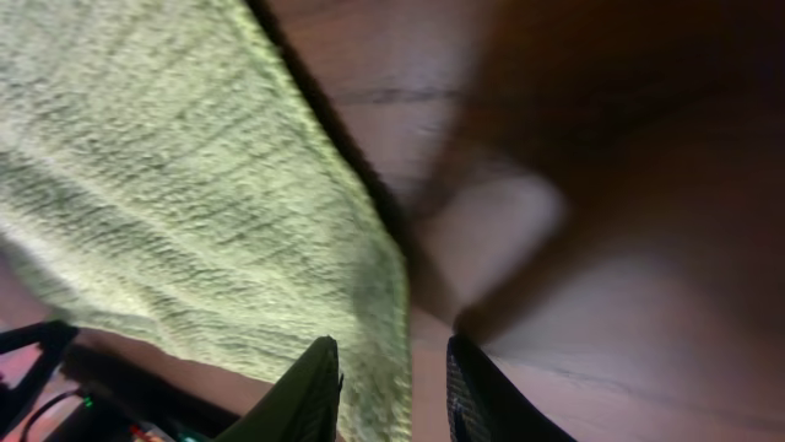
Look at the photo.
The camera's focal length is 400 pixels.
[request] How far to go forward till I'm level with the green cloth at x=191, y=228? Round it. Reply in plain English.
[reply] Roughly 1 inch ahead of the tips.
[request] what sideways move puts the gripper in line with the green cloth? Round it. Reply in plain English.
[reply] 2 inches left to line up with the green cloth.
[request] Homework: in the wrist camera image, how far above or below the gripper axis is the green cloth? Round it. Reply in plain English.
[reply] 1 inch up in the wrist view.
